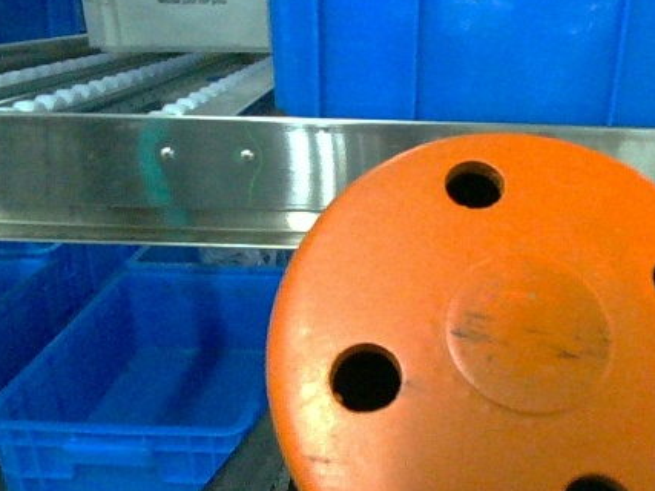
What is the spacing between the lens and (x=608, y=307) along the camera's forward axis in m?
0.07

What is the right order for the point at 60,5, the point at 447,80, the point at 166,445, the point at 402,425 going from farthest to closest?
the point at 60,5 → the point at 166,445 → the point at 447,80 → the point at 402,425

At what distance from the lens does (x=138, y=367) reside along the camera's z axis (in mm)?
1115

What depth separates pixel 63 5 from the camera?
1.26 metres

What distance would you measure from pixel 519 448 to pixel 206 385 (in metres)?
1.04

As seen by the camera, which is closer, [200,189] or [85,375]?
[200,189]

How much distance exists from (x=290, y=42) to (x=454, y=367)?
37.7 centimetres

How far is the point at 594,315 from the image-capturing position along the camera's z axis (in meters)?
0.07

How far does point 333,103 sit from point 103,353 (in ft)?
2.51

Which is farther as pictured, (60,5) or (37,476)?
(60,5)

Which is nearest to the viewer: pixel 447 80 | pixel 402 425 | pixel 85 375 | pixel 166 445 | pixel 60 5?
pixel 402 425

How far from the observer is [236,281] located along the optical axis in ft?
3.62

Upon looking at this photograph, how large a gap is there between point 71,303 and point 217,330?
328 millimetres

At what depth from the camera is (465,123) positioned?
40.5cm

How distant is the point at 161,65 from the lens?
0.93 metres

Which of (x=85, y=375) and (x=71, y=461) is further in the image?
(x=85, y=375)

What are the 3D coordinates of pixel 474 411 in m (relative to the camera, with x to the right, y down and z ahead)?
(0.017, 0.020, 0.072)

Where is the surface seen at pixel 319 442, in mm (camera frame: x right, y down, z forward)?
(-1, 23, 71)

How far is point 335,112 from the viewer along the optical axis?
17.00 inches

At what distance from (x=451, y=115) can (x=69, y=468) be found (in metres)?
0.63

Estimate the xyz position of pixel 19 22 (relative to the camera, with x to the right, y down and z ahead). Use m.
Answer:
(-0.543, -0.397, 1.142)

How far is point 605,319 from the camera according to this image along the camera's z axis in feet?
0.24

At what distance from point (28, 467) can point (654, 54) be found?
78.8 centimetres
